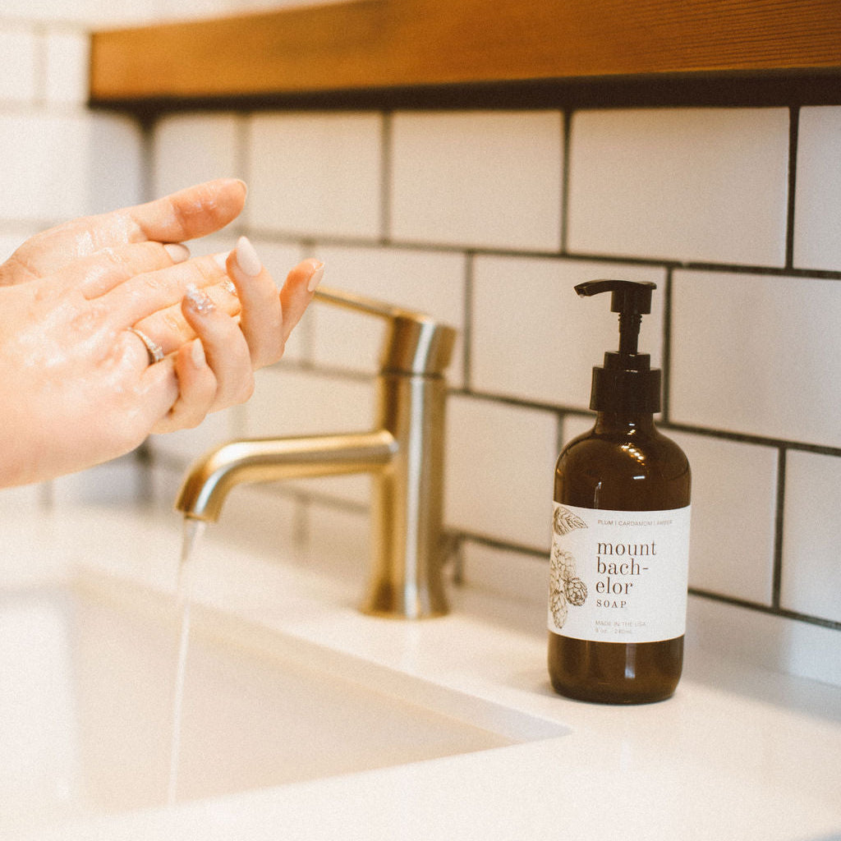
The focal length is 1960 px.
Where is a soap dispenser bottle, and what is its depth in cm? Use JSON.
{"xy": [619, 532], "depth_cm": 85.4}
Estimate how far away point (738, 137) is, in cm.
92.1
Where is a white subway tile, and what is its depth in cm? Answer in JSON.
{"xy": [680, 183], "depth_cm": 95.0}
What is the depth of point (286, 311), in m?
0.85
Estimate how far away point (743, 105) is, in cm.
91.6
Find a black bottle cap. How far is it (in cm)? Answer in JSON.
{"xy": [626, 362], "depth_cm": 86.6}
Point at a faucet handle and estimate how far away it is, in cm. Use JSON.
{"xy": [403, 334], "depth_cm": 100.4}
